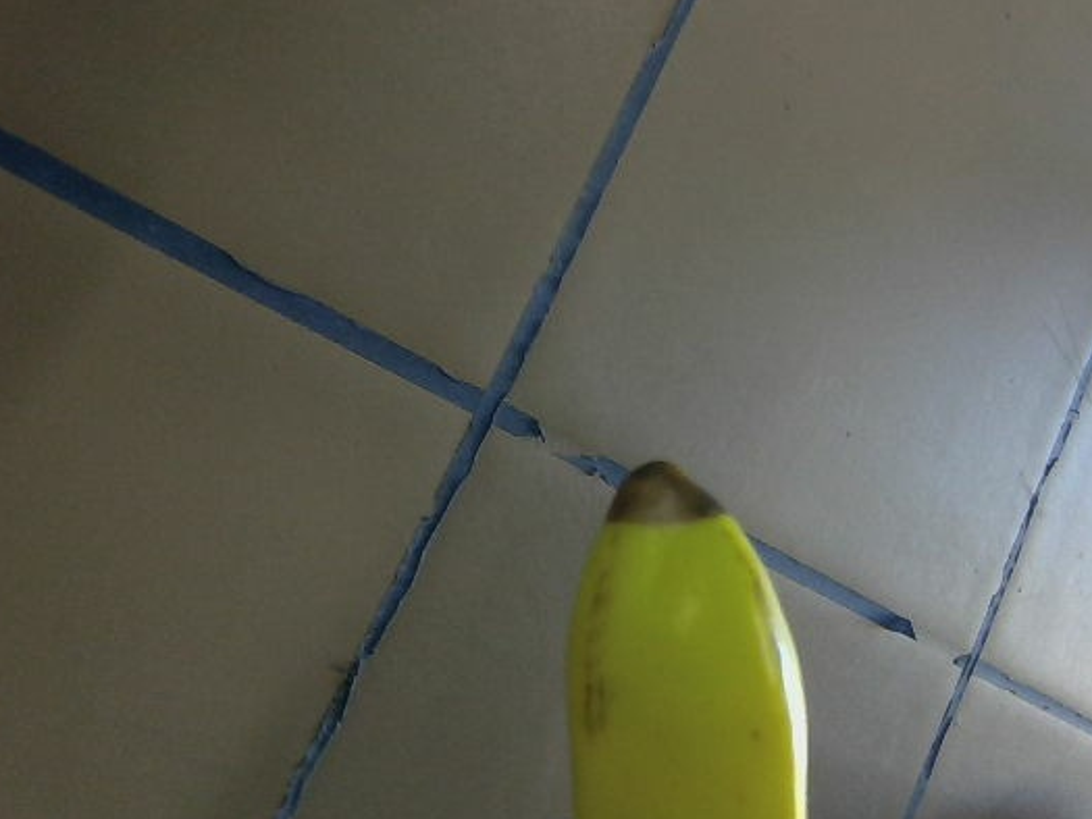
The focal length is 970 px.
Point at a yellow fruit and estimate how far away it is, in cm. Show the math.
Location: (685, 687)
Edges: (568, 661), (797, 661)
Apparent size = 797 - 568 = 229 px
Physical size ≈ 3.5 cm
Depth = focal length · physical size / apparent size = 970 · 3.5 / 229 = 14.8 cm
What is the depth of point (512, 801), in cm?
41.4
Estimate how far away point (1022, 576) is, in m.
0.628
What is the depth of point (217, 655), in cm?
33.0
